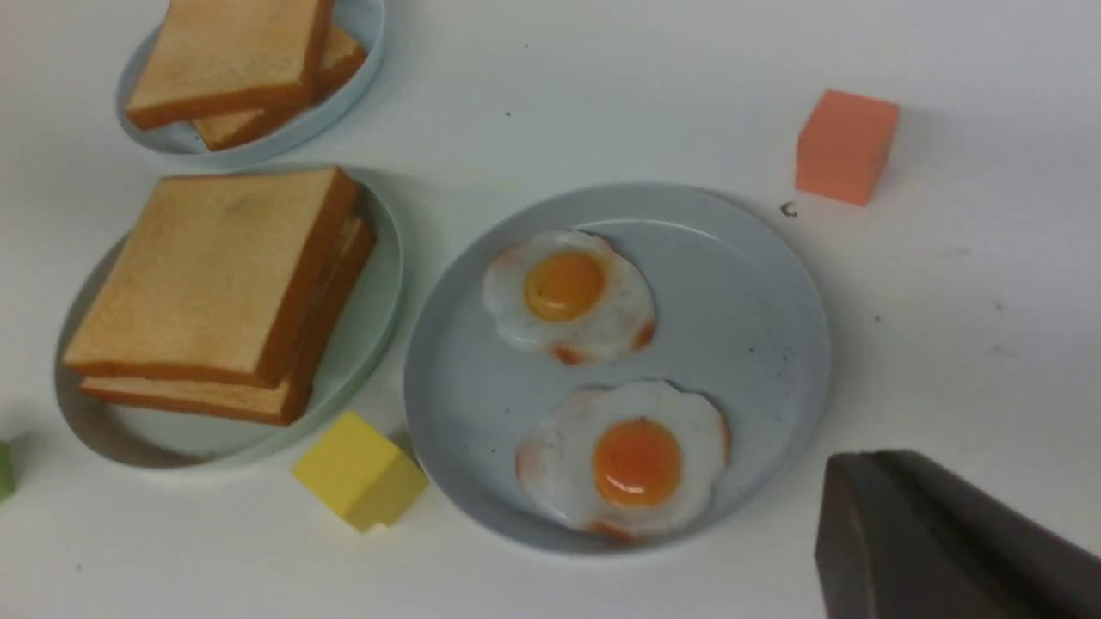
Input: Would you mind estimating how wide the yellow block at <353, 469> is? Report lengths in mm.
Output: 47 mm
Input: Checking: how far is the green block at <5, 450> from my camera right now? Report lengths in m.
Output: 0.397 m
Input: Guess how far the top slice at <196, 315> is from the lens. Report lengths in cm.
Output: 36.5 cm
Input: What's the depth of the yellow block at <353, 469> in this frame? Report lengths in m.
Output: 0.316 m
